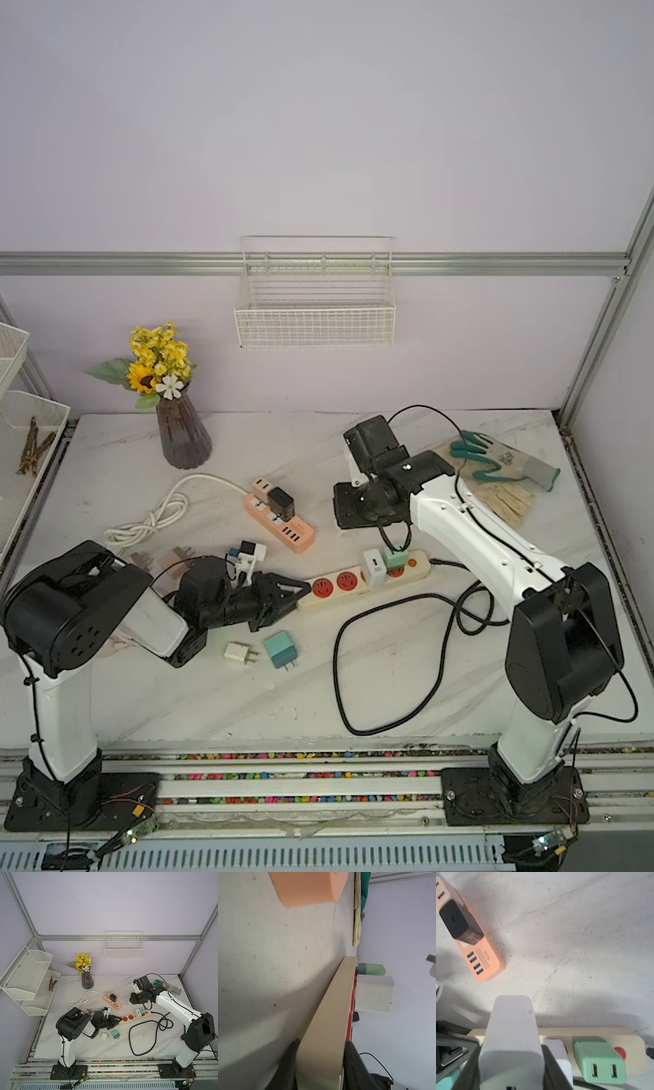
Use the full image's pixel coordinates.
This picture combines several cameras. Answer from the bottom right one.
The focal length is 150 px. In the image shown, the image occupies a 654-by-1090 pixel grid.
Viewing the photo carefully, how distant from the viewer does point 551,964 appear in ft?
0.83

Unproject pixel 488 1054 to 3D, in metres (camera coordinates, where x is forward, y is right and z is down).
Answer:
(0.067, -0.026, 0.032)

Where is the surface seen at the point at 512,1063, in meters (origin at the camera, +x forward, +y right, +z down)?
(0.069, -0.015, 0.035)

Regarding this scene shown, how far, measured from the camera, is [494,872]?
0.25 m

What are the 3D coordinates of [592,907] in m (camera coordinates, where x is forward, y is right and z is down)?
(0.251, 0.072, -0.108)

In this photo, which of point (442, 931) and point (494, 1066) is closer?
point (494, 1066)

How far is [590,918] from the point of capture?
0.824 ft

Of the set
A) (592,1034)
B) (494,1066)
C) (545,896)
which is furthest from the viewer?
(545,896)

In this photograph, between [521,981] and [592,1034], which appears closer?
[592,1034]

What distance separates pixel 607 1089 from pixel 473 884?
390 mm

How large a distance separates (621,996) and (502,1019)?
0.693 feet

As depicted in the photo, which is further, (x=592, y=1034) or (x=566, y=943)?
(x=566, y=943)

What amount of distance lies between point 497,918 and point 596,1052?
237 mm

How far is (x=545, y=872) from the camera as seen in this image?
0.815 ft

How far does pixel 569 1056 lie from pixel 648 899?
239 millimetres

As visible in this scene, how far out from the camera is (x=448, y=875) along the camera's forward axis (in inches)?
9.80

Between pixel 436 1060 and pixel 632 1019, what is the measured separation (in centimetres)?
29.4

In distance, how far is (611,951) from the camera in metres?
0.25

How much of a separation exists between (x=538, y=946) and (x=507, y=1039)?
196 mm

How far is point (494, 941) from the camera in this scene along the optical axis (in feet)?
0.83

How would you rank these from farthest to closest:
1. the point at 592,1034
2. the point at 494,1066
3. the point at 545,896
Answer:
the point at 545,896
the point at 592,1034
the point at 494,1066

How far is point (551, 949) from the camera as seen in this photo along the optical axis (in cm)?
25.3

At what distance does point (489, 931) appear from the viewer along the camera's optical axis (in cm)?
25.1
